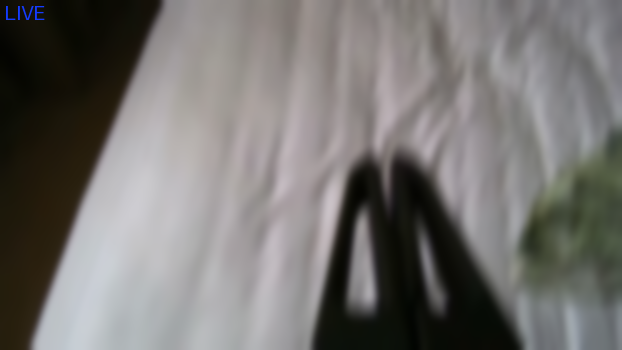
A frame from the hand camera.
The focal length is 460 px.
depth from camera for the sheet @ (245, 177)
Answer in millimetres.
The sheet @ (245, 177) lies at roughly 595 millimetres from the camera.
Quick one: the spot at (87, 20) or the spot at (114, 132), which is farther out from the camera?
Comparing how far the spot at (114, 132) and the spot at (87, 20) are from the camera, the farther is the spot at (87, 20).
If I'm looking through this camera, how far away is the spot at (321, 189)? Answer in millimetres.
The distance from the camera to the spot at (321, 189) is 592 millimetres.
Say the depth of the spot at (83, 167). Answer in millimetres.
The spot at (83, 167) sits 1260 millimetres from the camera.
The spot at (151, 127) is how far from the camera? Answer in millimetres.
The z-distance from the camera to the spot at (151, 127) is 625 millimetres.
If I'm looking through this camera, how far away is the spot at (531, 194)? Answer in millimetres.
Measured from the camera, the spot at (531, 194) is 607 millimetres away.
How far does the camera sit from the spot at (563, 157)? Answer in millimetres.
The image puts the spot at (563, 157) at a depth of 637 millimetres.
